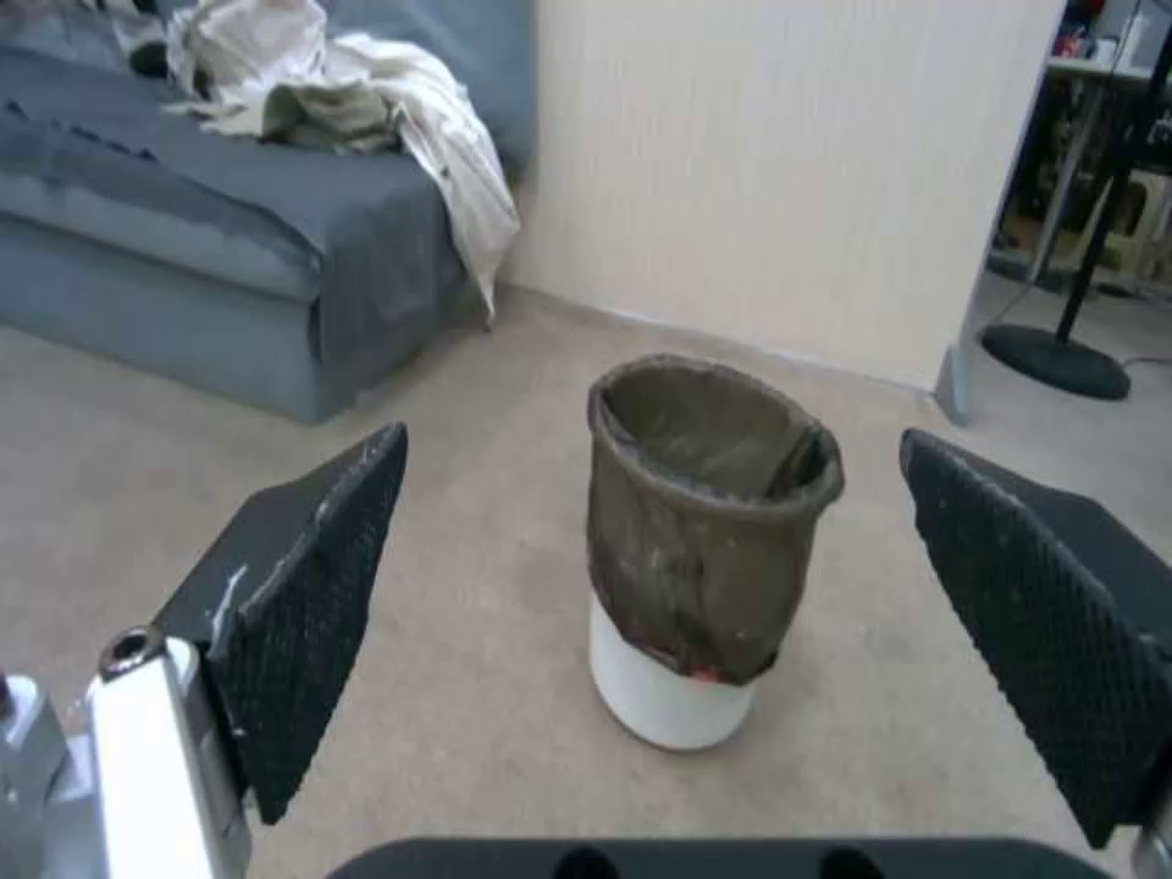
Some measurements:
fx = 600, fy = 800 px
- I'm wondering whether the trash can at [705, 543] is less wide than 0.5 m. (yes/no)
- yes
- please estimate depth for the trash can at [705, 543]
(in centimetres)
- 52.2 cm
